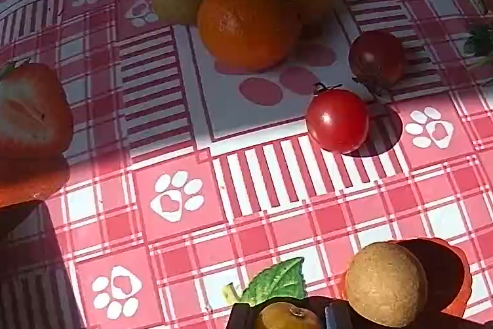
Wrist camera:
Input: After a horizontal flip of the image, would the tan round fruit at (387, 284) sit on the left side of the orange at (248, 23)?
Output: yes
Input: To line the orange at (248, 23) up horizontally with the tan round fruit at (387, 284) in the image, which way should it not slide, left or right?
Output: left
Input: If the image is covered over from the bottom upward, is the red tomato at (337, 121) hidden before the orange at (248, 23)?
Output: yes
